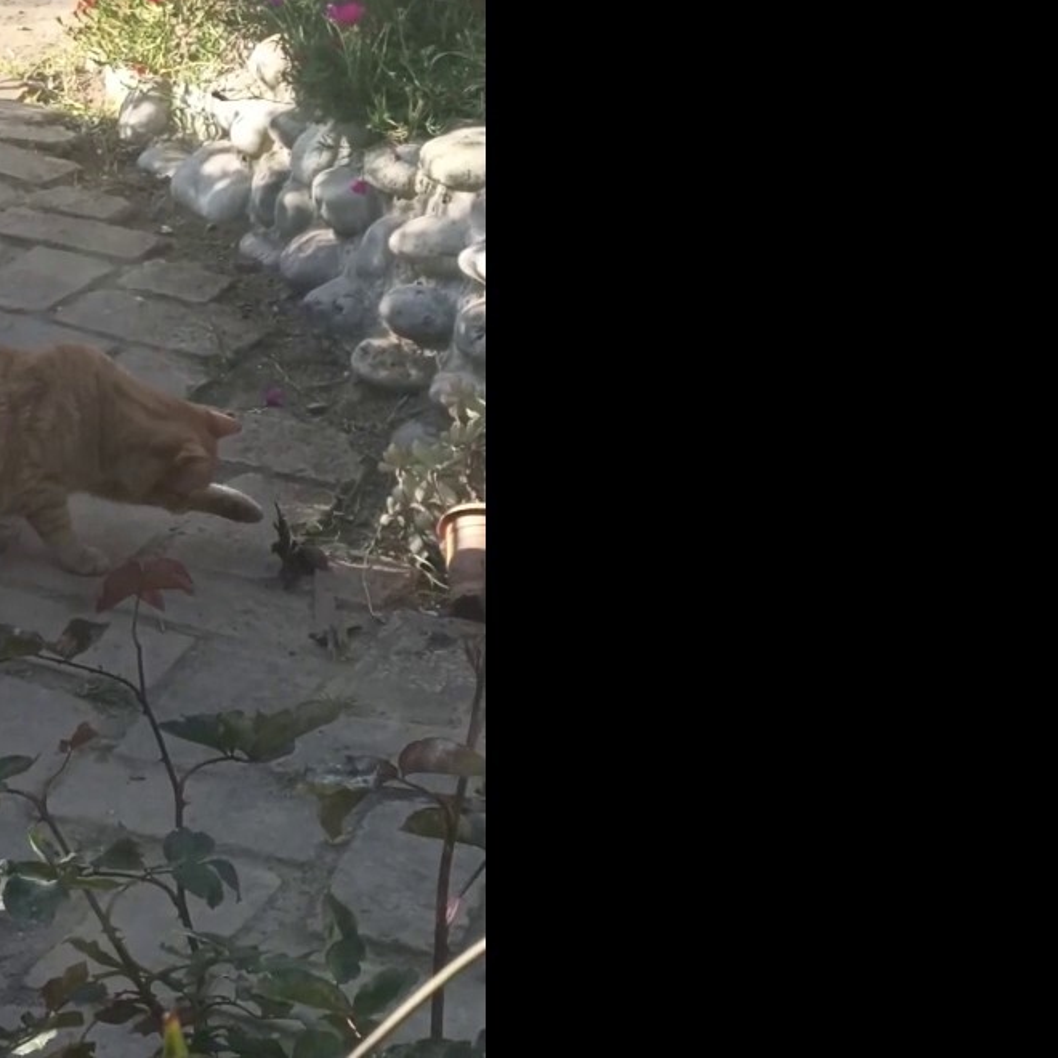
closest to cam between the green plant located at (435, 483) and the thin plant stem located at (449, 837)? The thin plant stem.
